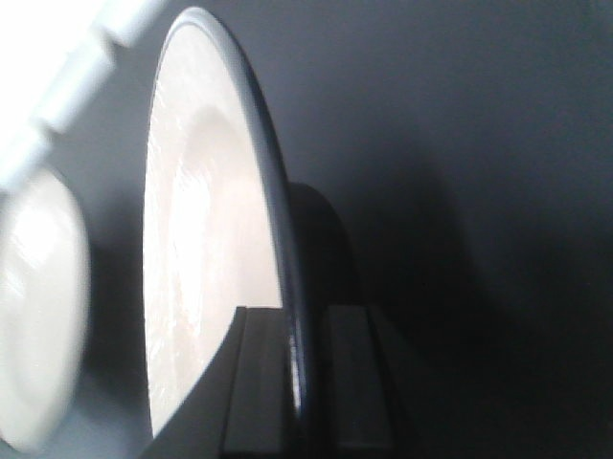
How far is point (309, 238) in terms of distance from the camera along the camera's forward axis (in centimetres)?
23.9

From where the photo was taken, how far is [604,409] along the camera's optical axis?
14.7 cm

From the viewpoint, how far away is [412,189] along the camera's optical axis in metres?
0.214

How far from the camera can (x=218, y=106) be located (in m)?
0.164

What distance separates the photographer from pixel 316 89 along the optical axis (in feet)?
0.873

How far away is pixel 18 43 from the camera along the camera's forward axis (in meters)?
0.464

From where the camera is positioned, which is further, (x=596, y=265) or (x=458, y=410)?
(x=596, y=265)

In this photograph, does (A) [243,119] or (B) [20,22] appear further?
(B) [20,22]

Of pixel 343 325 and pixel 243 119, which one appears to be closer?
pixel 343 325

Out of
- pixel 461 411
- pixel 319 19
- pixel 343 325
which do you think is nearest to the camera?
pixel 461 411

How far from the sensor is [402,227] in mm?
217

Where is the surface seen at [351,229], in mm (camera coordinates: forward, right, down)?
(238, 23, 7)

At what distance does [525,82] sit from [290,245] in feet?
0.449

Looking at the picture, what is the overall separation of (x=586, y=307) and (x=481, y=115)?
8.5 centimetres

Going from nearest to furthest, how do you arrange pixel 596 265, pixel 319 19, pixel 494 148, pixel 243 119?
pixel 243 119 < pixel 596 265 < pixel 494 148 < pixel 319 19

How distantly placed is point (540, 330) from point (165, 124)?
0.184 metres

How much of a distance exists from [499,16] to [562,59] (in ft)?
0.112

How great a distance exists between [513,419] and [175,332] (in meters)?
0.163

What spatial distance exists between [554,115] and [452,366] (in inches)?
4.07

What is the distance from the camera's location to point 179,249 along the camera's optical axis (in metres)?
0.248

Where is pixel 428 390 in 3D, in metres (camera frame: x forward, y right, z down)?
(0.075, 0.020, 0.028)

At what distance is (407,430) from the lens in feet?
0.220

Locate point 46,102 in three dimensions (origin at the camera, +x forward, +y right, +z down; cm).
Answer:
(51.9, -28.4, -12.6)
